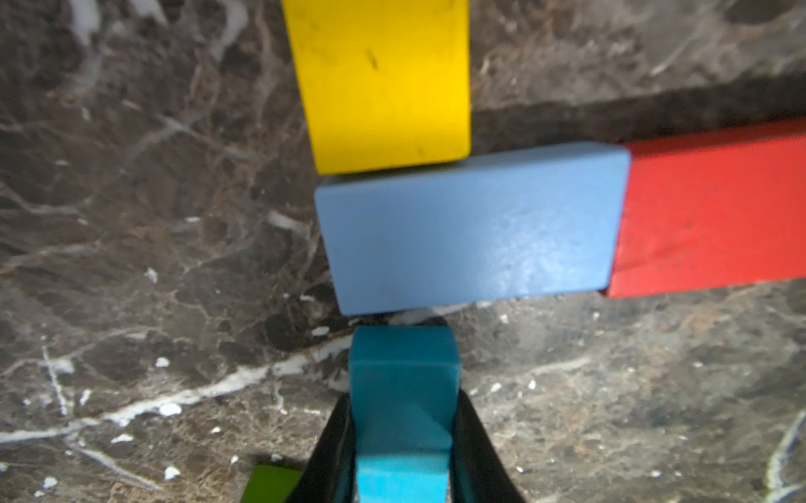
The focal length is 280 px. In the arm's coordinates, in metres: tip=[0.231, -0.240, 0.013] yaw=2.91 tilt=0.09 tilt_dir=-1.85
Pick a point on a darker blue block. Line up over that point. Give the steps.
Darker blue block: at (403, 374)
Spot straight below the gripper: (396, 403)
Offset right in the image ≈ 0.001 m
Offset up in the image ≈ 0.025 m
Image right, in the arm's axes = (cos(yaw), sin(yaw)) = (cos(2.91), sin(2.91)) = (-0.973, 0.230)
Image up, in the arm's axes = (-sin(yaw), cos(yaw)) = (-0.230, -0.973)
Move = offset right * image right + offset up * image up = 0.001 * (-0.973, 0.230) + 0.025 * (-0.230, -0.973) = (-0.007, -0.024) m
Goal = tip + move = (0.231, -0.240) + (-0.007, -0.024) = (0.224, -0.264) m
Distance to move = sqrt((-0.007)^2 + (-0.024)^2) = 0.025 m
Lined up before the move (within 0.02 m)? 0.025 >= 0.02, so no
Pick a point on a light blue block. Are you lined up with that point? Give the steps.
Light blue block: at (472, 227)
Spot straight below the gripper: (396, 403)
Offset right in the image ≈ 0.015 m
Offset up in the image ≈ 0.064 m
Image right, in the arm's axes = (cos(yaw), sin(yaw)) = (cos(2.91), sin(2.91)) = (-0.973, 0.230)
Image up, in the arm's axes = (-sin(yaw), cos(yaw)) = (-0.230, -0.973)
Move = offset right * image right + offset up * image up = 0.015 * (-0.973, 0.230) + 0.064 * (-0.230, -0.973) = (-0.029, -0.059) m
Goal = tip + move = (0.231, -0.240) + (-0.029, -0.059) = (0.202, -0.299) m
Distance to move = sqrt((-0.029)^2 + (-0.059)^2) = 0.066 m
Lined up (within 0.02 m)? 0.066 >= 0.02, so no
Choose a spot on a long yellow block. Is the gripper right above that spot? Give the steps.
Long yellow block: at (379, 78)
Spot straight below the gripper: (396, 403)
Offset right in the image ≈ -0.003 m
Offset up in the image ≈ 0.089 m
Image right, in the arm's axes = (cos(yaw), sin(yaw)) = (cos(2.91), sin(2.91)) = (-0.973, 0.230)
Image up, in the arm's axes = (-sin(yaw), cos(yaw)) = (-0.230, -0.973)
Move = offset right * image right + offset up * image up = -0.003 * (-0.973, 0.230) + 0.089 * (-0.230, -0.973) = (-0.018, -0.087) m
Goal = tip + move = (0.231, -0.240) + (-0.018, -0.087) = (0.213, -0.327) m
Distance to move = sqrt((-0.018)^2 + (-0.087)^2) = 0.089 m
Lined up (within 0.02 m)? 0.089 >= 0.02, so no
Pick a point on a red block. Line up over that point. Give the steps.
Red block: at (716, 212)
Spot straight below the gripper: (396, 403)
Offset right in the image ≈ 0.061 m
Offset up in the image ≈ 0.067 m
Image right, in the arm's axes = (cos(yaw), sin(yaw)) = (cos(2.91), sin(2.91)) = (-0.973, 0.230)
Image up, in the arm's axes = (-sin(yaw), cos(yaw)) = (-0.230, -0.973)
Move = offset right * image right + offset up * image up = 0.061 * (-0.973, 0.230) + 0.067 * (-0.230, -0.973) = (-0.075, -0.051) m
Goal = tip + move = (0.231, -0.240) + (-0.075, -0.051) = (0.156, -0.291) m
Distance to move = sqrt((-0.075)^2 + (-0.051)^2) = 0.091 m
Lined up before the move (within 0.02 m)? 0.091 >= 0.02, so no
